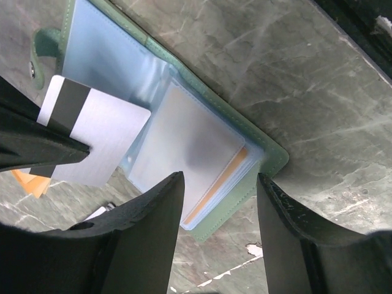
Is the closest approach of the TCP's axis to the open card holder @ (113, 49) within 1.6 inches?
No
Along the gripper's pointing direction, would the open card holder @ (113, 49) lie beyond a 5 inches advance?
No
